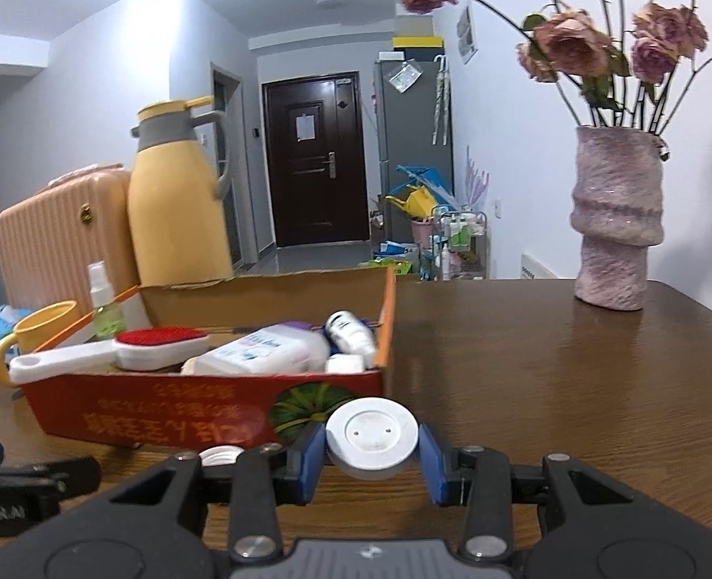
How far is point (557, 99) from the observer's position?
3.212 feet

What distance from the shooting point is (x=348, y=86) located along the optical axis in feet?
13.52

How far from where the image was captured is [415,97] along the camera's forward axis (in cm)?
271.4

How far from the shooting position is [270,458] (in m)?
0.10

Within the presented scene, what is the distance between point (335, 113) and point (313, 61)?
0.73 m

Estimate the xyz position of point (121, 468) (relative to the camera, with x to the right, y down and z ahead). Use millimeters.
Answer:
(-175, 125, 230)

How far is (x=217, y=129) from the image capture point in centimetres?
332.3

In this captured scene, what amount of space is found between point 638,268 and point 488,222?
157.8 centimetres

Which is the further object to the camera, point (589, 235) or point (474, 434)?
point (589, 235)

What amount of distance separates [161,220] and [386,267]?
303 mm

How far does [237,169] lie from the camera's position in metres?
3.88

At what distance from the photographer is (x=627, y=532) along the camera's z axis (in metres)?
0.05

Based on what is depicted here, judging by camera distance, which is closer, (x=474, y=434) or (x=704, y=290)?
(x=474, y=434)

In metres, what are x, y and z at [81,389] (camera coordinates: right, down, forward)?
(-0.206, 0.067, 0.234)

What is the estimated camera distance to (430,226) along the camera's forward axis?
94.50 inches

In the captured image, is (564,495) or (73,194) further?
(73,194)

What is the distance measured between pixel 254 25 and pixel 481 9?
3.05 m
